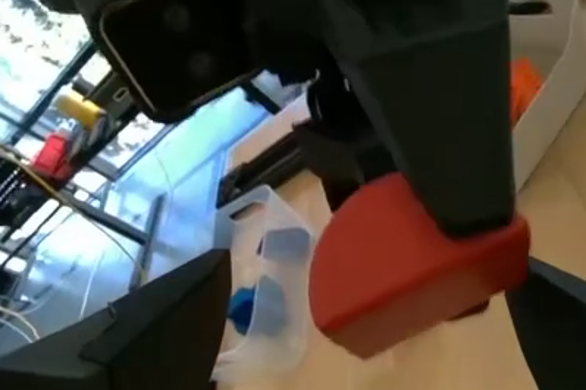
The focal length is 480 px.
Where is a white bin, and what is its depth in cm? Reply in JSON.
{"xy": [279, 323], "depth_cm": 47.8}
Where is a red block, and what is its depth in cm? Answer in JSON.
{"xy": [400, 277], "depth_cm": 8.6}
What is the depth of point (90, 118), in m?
2.233
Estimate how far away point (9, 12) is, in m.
3.228
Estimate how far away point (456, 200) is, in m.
0.087
